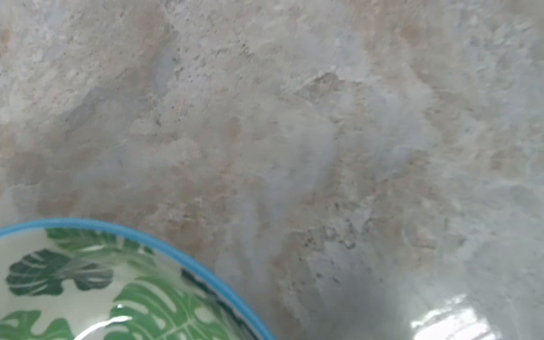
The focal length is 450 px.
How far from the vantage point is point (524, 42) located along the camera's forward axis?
0.146 metres

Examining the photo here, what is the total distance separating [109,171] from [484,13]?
13.3 cm

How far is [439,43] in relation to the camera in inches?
5.78

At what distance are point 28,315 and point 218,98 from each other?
88mm

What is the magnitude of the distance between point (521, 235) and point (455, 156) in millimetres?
28

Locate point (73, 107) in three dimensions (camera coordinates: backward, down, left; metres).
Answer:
(-0.153, -0.021, 0.074)

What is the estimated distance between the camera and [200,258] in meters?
0.153

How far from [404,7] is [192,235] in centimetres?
10.0

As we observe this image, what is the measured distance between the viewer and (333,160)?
149mm

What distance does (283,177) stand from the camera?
150 mm

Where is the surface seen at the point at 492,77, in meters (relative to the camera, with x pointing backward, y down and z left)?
(-0.146, -0.028, -0.067)

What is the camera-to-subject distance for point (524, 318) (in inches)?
5.84

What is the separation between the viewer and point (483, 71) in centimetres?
14.6

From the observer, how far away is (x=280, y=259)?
5.97 inches

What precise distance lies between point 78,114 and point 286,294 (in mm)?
93

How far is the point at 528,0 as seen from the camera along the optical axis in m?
0.145

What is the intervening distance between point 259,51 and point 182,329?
0.289ft

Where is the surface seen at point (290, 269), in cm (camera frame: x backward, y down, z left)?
(-15.2, 3.0, -0.5)
